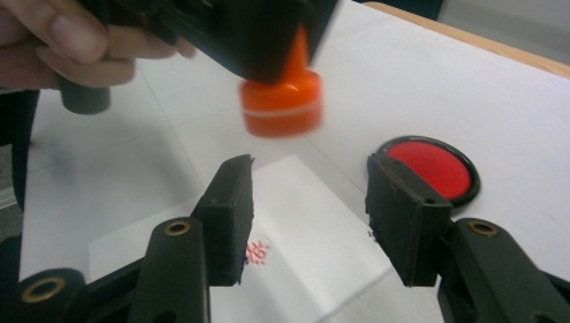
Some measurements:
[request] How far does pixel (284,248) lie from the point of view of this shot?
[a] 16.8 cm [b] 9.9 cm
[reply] [a] 16.8 cm
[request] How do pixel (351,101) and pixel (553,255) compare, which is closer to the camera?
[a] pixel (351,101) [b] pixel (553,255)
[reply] [b] pixel (553,255)
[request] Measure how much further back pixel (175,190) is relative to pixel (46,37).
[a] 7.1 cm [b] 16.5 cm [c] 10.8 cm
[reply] [c] 10.8 cm
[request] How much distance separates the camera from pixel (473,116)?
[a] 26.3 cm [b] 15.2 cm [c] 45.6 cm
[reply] [a] 26.3 cm
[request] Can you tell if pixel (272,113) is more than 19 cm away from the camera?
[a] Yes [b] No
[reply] [b] No
